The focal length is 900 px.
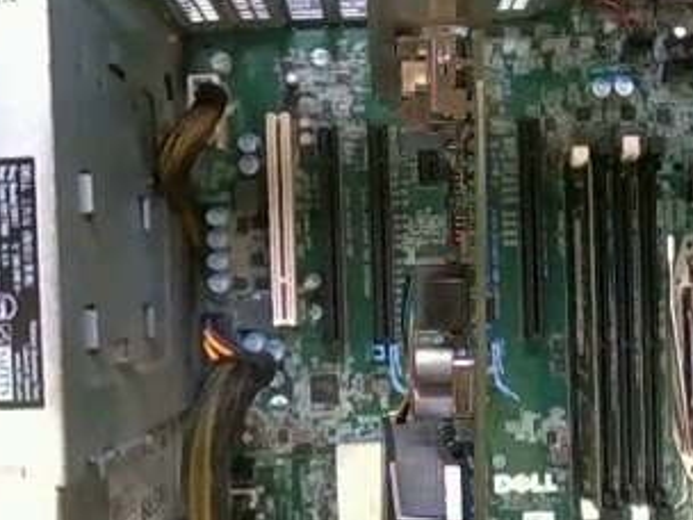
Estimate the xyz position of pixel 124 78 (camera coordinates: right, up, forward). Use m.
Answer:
(-0.073, 0.059, 0.301)

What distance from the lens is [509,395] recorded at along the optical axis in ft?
1.216

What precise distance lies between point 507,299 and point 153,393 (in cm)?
14.8

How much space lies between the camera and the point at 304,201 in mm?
375

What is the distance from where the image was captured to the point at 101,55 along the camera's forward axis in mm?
280

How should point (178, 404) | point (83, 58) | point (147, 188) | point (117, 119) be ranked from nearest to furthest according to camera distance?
point (83, 58)
point (117, 119)
point (147, 188)
point (178, 404)

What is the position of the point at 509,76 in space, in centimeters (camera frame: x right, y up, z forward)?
(6.7, 7.5, 37.5)

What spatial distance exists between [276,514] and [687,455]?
0.173 meters

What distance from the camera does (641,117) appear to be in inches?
14.68

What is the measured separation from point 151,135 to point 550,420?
0.195 metres

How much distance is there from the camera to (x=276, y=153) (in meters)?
0.368

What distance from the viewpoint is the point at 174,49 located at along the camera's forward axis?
373 mm

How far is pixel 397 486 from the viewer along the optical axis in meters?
0.147

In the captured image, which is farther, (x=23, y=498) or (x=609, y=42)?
(x=609, y=42)

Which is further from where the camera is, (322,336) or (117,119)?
(322,336)

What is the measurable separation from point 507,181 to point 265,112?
103 mm

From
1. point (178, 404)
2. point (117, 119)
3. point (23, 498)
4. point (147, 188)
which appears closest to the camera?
point (23, 498)

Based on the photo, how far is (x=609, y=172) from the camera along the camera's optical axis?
14.47 inches

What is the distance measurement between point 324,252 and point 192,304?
59 millimetres

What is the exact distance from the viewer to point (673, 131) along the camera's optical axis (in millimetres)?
372

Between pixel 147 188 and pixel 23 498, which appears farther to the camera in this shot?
pixel 147 188

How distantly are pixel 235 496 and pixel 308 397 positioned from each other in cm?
5.1

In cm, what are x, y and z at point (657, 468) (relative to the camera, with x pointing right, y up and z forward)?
(12.9, -8.6, 36.5)
